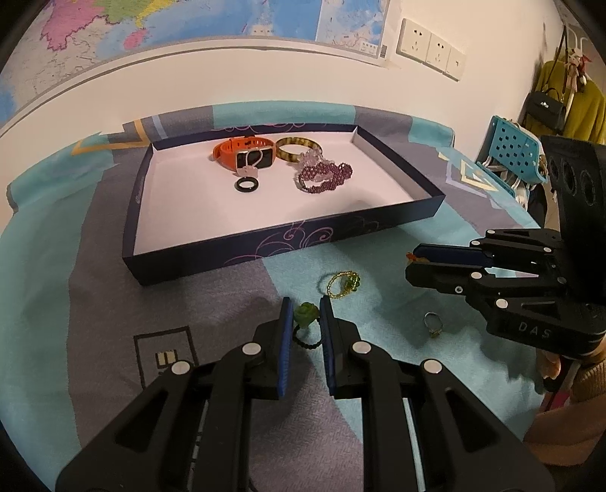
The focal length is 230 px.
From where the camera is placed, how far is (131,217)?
0.139m

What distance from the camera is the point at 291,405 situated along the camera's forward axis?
0.343 ft

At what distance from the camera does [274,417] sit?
0.098 metres

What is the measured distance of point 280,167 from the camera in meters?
0.256

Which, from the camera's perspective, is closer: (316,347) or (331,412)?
(331,412)

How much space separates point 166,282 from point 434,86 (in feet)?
2.112

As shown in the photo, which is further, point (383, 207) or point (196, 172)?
point (196, 172)

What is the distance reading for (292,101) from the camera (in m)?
0.336

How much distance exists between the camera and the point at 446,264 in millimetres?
128

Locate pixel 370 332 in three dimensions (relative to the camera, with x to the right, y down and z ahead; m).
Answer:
(0.043, 0.058, 0.141)

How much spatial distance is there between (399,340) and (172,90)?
40.3cm

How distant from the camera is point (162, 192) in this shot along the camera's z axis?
201mm

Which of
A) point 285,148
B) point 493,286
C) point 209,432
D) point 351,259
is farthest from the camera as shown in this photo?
point 285,148

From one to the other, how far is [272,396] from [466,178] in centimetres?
45.9

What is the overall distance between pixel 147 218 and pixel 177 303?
0.310 feet

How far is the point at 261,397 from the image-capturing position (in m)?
0.067

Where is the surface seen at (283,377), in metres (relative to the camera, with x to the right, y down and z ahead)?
(-0.008, 0.047, 0.072)
